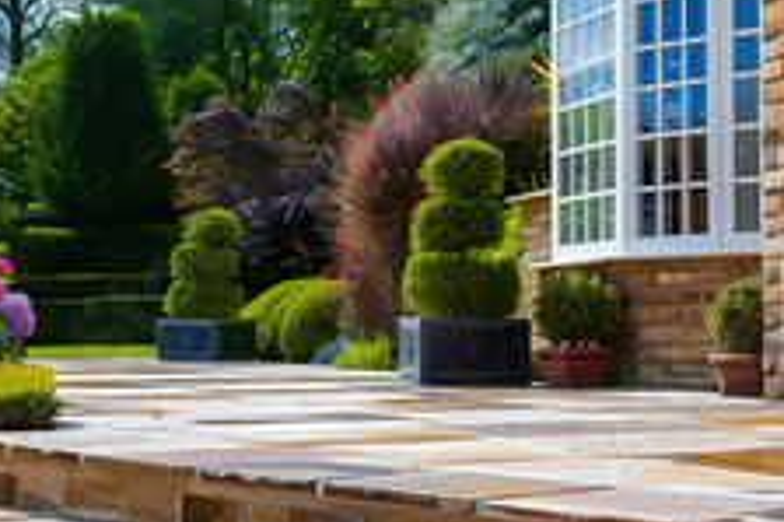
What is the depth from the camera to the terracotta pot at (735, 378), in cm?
745.7
